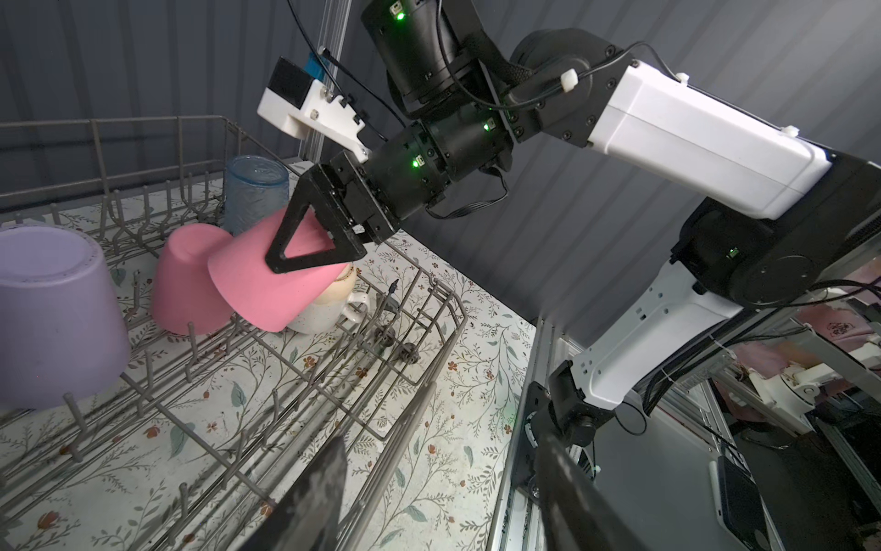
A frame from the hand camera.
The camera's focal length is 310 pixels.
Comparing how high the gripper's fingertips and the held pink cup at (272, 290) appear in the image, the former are lower.
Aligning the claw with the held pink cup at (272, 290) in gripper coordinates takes 0.133 m to the left and 0.034 m down.
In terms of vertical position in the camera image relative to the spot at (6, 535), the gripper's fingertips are further up.
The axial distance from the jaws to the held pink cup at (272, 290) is 0.157 m.
